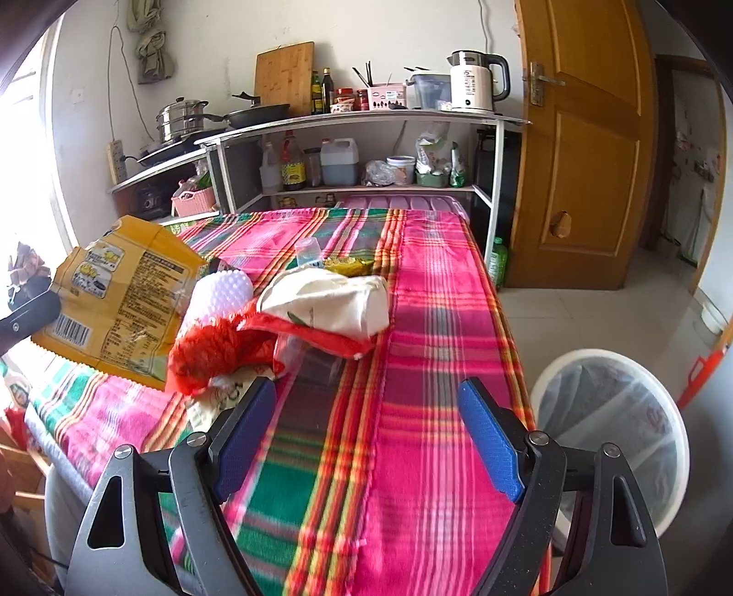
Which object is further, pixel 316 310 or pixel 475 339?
pixel 475 339

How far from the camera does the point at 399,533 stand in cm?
11.5

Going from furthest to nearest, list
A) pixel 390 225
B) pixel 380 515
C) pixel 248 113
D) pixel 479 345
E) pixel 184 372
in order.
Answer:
pixel 248 113 → pixel 390 225 → pixel 479 345 → pixel 184 372 → pixel 380 515

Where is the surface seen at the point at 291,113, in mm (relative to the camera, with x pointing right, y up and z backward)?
(-333, 881, -1022)

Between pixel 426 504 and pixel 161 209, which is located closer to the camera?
pixel 426 504

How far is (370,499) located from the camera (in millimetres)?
133

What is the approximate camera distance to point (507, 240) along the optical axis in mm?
1072

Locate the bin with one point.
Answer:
(609, 426)

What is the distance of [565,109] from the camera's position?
645 millimetres

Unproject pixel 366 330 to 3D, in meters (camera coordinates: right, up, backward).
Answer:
(0.001, -0.015, -0.186)

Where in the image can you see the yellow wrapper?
[117,293]

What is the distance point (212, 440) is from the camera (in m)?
0.070

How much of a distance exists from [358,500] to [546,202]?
118.6cm

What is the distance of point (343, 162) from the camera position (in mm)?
1101

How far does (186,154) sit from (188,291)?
1084 mm

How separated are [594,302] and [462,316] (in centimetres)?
128.5

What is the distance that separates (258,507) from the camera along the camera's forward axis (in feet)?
0.419

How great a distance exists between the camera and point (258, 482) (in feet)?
0.464

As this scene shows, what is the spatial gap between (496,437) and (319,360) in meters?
0.168
